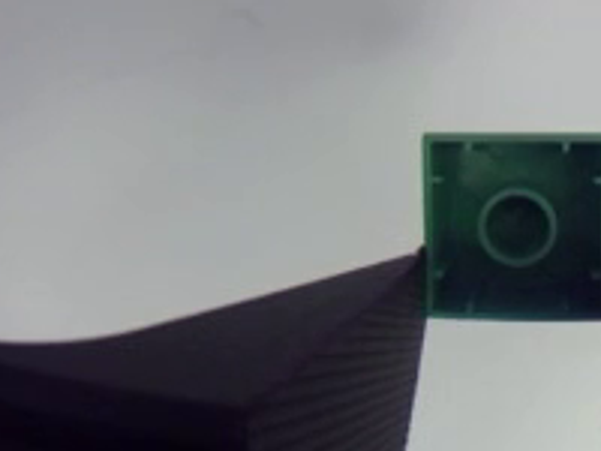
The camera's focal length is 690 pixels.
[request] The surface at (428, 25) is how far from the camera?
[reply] About 0.252 m
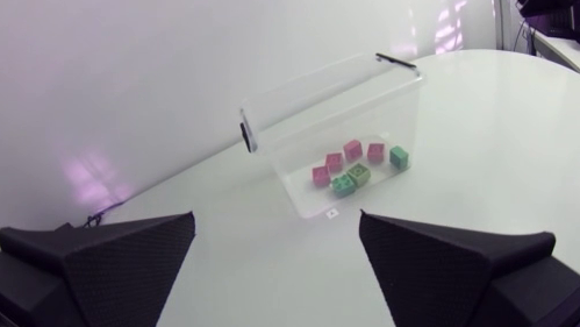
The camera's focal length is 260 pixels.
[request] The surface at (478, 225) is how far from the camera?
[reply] About 0.316 m
